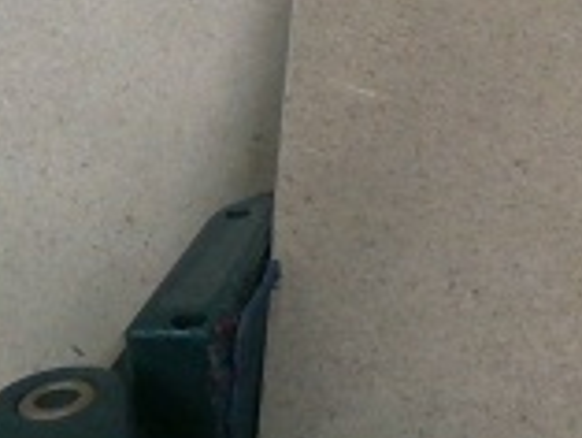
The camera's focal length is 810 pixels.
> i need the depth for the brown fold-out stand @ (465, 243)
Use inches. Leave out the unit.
3.6
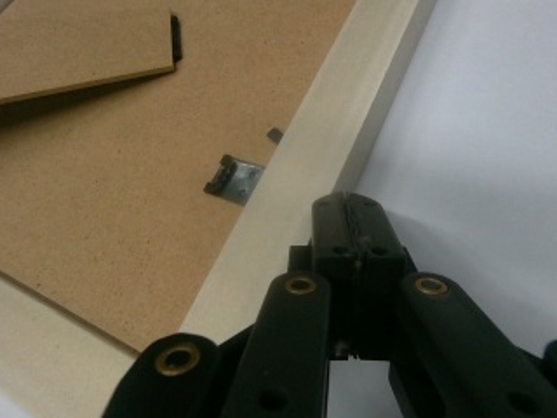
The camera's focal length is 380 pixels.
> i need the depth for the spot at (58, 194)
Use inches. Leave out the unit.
6.9
